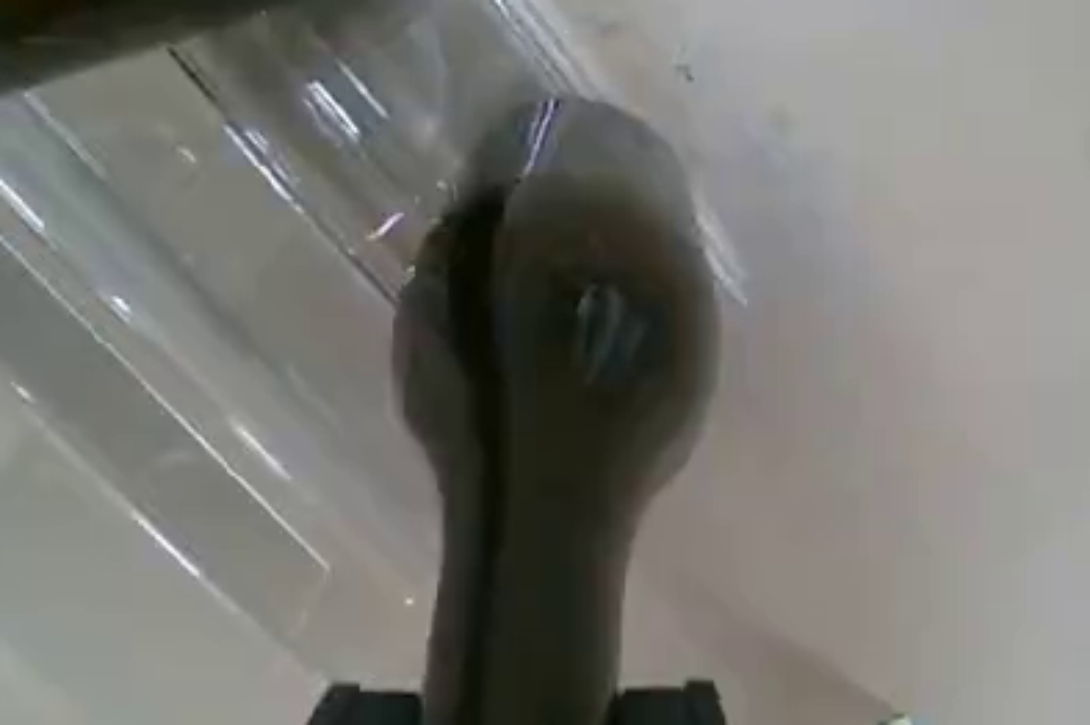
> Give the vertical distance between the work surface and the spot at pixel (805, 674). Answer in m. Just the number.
0.000
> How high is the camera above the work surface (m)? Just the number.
0.419
